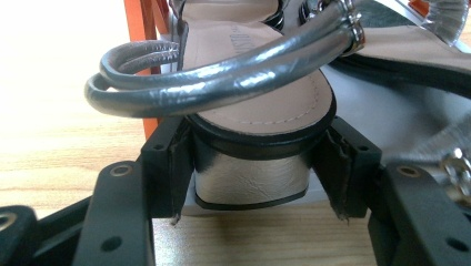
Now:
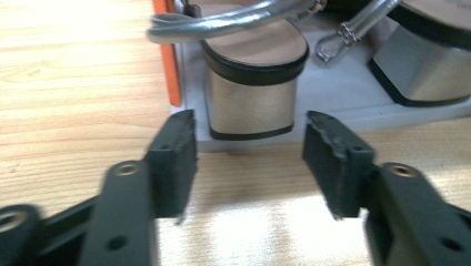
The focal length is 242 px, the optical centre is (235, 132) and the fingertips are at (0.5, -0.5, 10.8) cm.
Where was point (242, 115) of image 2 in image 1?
[237, 187]
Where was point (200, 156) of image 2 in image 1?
[185, 220]
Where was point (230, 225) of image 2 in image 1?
out of view
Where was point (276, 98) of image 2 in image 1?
[282, 169]
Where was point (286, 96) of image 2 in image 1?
[296, 166]
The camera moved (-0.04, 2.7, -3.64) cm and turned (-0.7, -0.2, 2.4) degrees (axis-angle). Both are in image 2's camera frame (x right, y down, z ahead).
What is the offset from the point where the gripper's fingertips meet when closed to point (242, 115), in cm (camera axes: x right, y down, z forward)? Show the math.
Match in image 1: (237, 187)
Lens distortion: small
With the camera's turn undone = (237, 187) rotated by (0.7, 0.2, -2.4) degrees = (240, 184)
Parallax in y = 184 - 115 = 69 px
Pixels from centre = 184 - 132 = 52 px
Depth = (focal length · move down - pixels from centre · move ahead) / parallax = (242 · 2.7 - 52 · (-3.64)) / 69 = (653.4 - (-189.28)) / 69 = 842.68 / 69 = 12.2 cm
Right of the camera = (x - centre x) · depth / focal length = (242 - 235) · 12.2 / 242 = 0.4 cm
Down from the camera = (y - centre y) · depth / focal length = (115 - 132) · 12.2 / 242 = -0.9 cm
From the fingertips = (right, down, depth) - fingertips = (0.4, -0.9, 12.2) - (0.5, -0.5, 10.8) = (-0.1, -0.4, 1.4) cm
Between the fingers? maybe
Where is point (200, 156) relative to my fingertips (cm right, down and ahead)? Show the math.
Match in image 1: (185, 220)
Lens distortion: small
With the camera's turn undone = (185, 220) rotated by (0.7, 0.2, -2.4) degrees = (190, 219)
Parallax in y = 219 - 156 = 63 px
Pixels from centre = 219 - 132 = 87 px
Depth = (focal length · move down - pixels from centre · move ahead) / parallax = (242 · 2.7 - 87 · (-3.64)) / 63 = (653.4 - (-316.68)) / 63 = 970.08 / 63 = 15.4 cm
Right of the camera = (x - centre x) · depth / focal length = (200 - 235) · 15.4 / 242 = -2.2 cm
Down from the camera = (y - centre y) · depth / focal length = (156 - 132) · 15.4 / 242 = 1.5 cm
From the fingertips = (right, down, depth) - fingertips = (-2.2, 1.5, 15.4) - (0.5, -0.5, 10.8) = (-2.7, 2.0, 4.6) cm
Between the fingers? no
